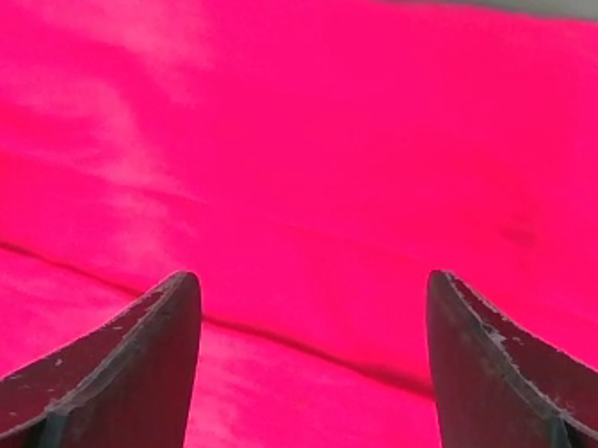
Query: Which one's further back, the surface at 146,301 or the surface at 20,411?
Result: surface at 146,301
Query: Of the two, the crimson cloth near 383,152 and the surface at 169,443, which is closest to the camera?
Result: surface at 169,443
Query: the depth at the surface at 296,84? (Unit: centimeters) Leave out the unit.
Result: 22.9
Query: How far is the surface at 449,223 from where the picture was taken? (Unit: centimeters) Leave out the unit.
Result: 21.8
